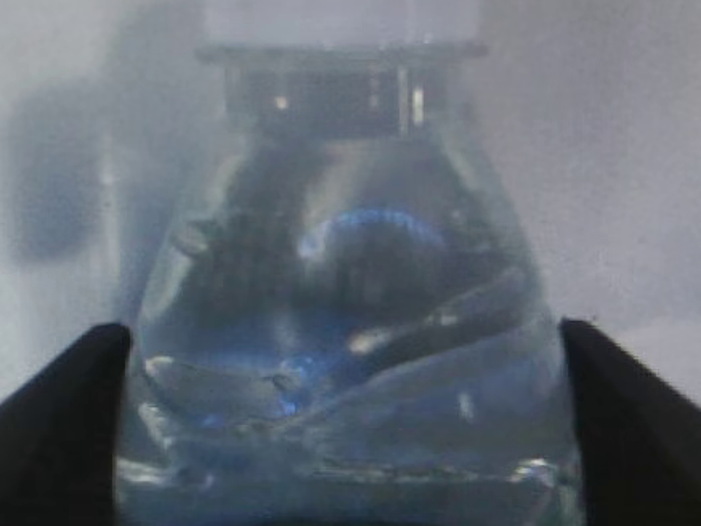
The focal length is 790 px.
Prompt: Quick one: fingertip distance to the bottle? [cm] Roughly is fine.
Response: 2cm

